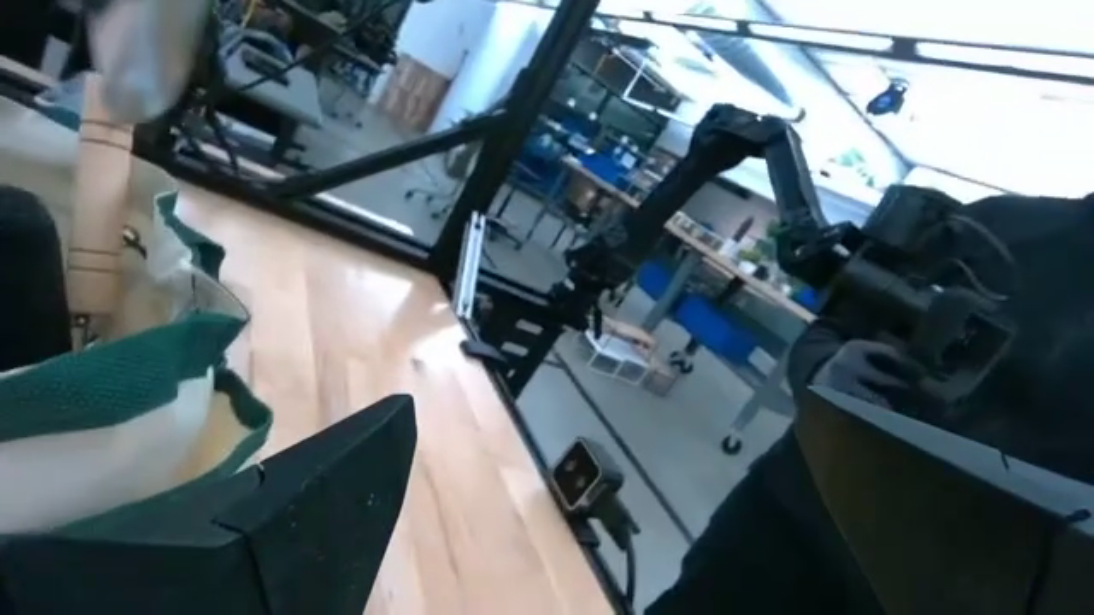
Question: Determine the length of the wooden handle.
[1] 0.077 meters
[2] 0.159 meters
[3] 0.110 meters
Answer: [1]

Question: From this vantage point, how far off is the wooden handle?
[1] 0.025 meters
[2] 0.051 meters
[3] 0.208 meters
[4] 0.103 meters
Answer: [3]

